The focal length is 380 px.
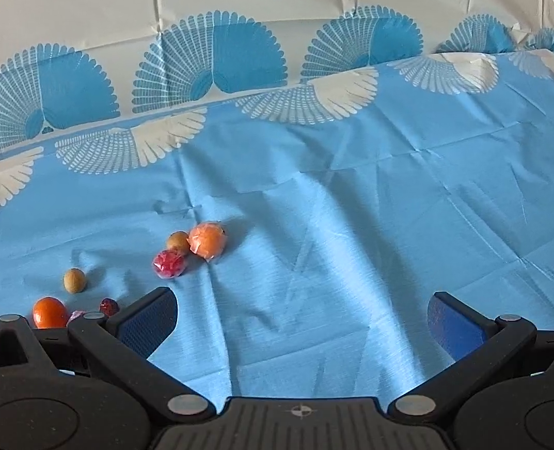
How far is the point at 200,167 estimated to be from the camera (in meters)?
0.48

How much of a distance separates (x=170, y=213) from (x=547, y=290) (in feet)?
1.36

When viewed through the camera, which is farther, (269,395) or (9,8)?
(9,8)

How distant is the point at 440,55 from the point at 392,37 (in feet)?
0.35

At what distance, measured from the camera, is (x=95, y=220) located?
0.43 meters

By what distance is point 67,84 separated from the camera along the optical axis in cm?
51.5

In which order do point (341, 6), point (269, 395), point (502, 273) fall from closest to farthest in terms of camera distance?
point (269, 395), point (502, 273), point (341, 6)

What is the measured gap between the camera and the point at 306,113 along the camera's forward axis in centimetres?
56.1

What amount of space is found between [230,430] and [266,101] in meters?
0.57

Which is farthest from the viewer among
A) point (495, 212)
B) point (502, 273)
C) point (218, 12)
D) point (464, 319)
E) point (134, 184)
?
point (218, 12)

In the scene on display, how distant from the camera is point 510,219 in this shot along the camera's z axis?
386 millimetres

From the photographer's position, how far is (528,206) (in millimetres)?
395

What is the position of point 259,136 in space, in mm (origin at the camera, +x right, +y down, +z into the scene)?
(-25, -122, 526)

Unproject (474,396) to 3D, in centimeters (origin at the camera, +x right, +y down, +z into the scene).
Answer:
(3.4, 3.1, 5.7)

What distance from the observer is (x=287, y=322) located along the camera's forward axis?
327 millimetres

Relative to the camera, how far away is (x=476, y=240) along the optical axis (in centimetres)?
37.1

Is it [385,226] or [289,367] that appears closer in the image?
[289,367]

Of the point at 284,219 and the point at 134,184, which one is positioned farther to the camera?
the point at 134,184

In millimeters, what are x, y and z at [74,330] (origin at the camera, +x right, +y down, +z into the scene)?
(-50, 26, 83)

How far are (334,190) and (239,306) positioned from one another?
0.17 meters

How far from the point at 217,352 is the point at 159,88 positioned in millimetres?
438

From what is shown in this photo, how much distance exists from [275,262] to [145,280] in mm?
132

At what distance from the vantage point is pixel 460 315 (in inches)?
4.12
